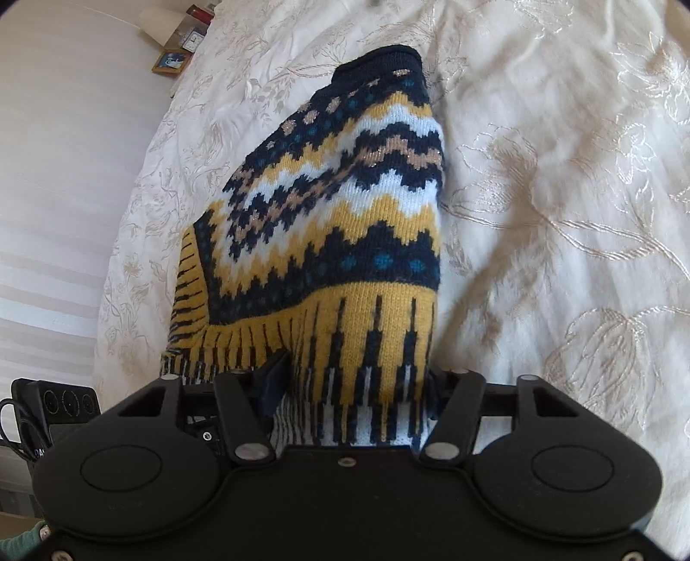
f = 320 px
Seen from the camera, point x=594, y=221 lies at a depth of 9.3 centimetres.
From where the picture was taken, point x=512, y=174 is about 12.2 centimetres away.
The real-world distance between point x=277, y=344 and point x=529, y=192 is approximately 13.4 centimetres.
